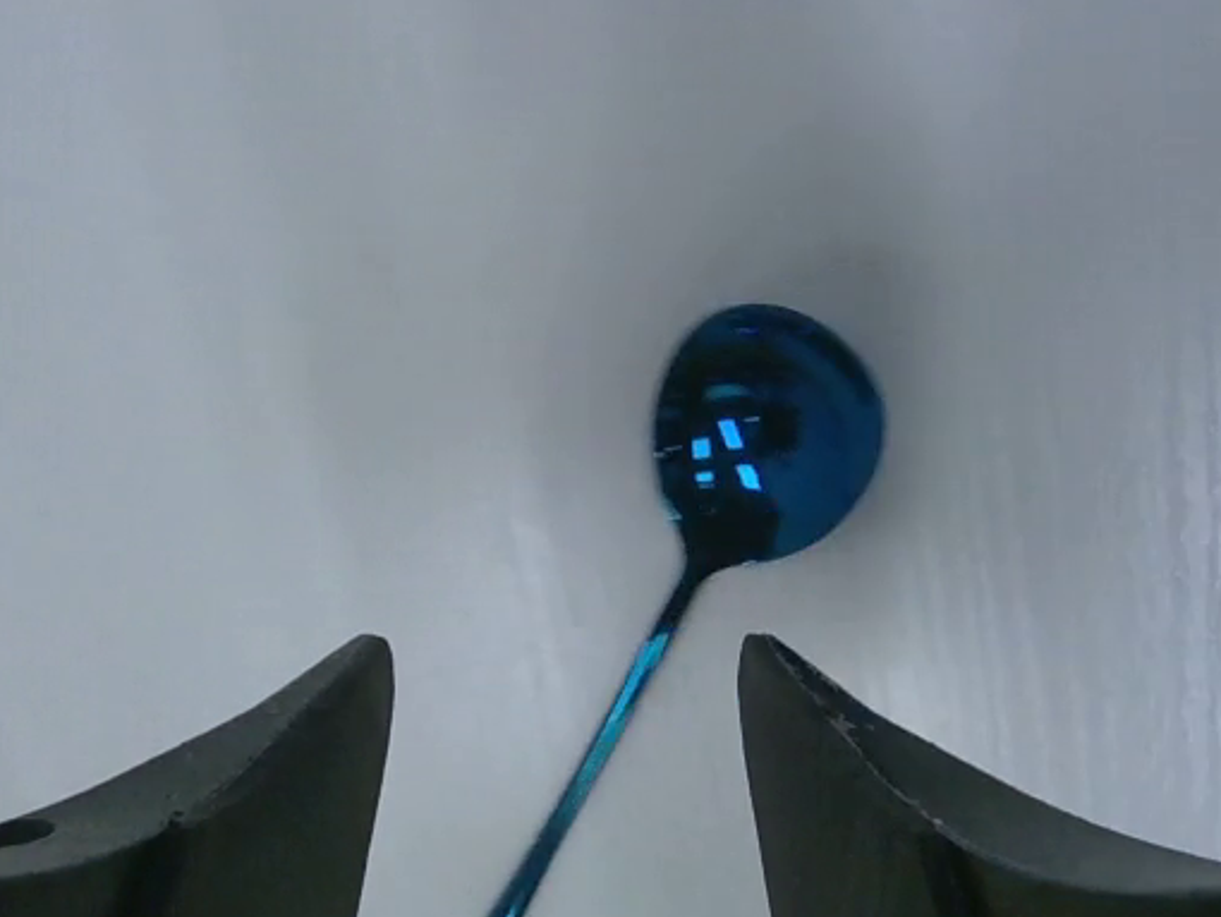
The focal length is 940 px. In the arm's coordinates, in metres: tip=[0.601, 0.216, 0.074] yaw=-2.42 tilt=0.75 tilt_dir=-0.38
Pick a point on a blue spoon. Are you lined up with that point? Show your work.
Blue spoon: at (769, 410)
Going straight down, the gripper lands at: (644, 583)
Gap right in the image ≈ 0.025 m
Gap up in the image ≈ 0.036 m
Image right, in the arm's axes = (cos(yaw), sin(yaw)) = (cos(-2.42), sin(-2.42)) = (-0.751, -0.661)
Image up, in the arm's axes = (-sin(yaw), cos(yaw)) = (0.661, -0.751)
Move = gap right × image right + gap up × image up = 0.025 × (-0.751, -0.661) + 0.036 × (0.661, -0.751) = (0.005, -0.044) m
Target = tip + move = (0.601, 0.216) + (0.005, -0.044) = (0.606, 0.172) m
Length of the move = √(0.005² + (-0.044)²) = 0.044 m
Lined up (within 0.02 m)? 0.044 ≥ 0.02, so no
